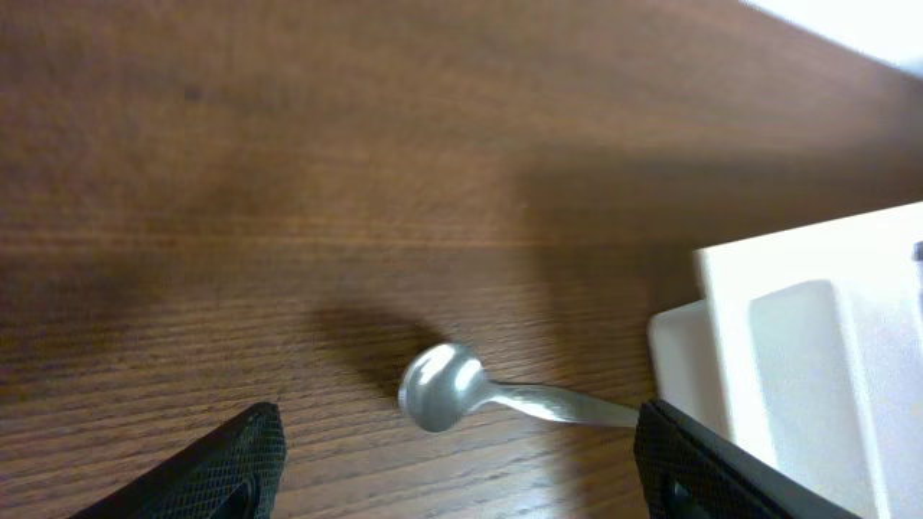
Operator check: the white container at [786, 355] left or right of TCP? Use a full sentence. Answer: To reach the white container at [786, 355], the hand has to go right.
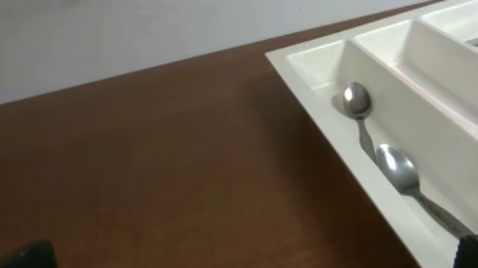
Operator check: the white container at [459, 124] left or right of TCP? Use a full sentence. Answer: To reach the white container, the hand has to go right.
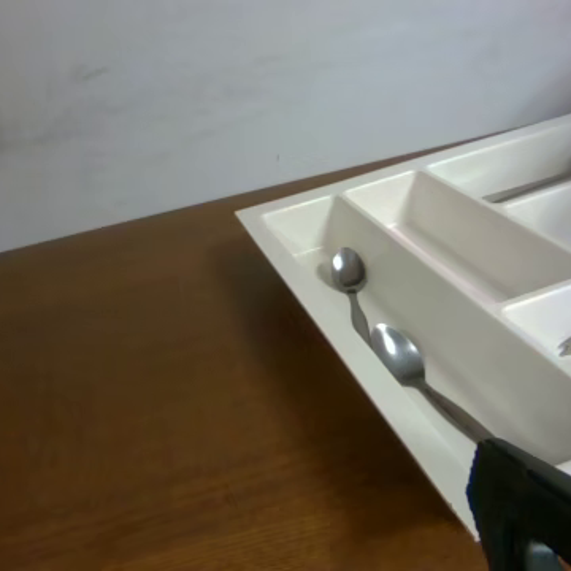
Operator check: the white container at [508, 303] left or right of TCP? Use a full sentence. Answer: To reach the white container, the hand has to go right.
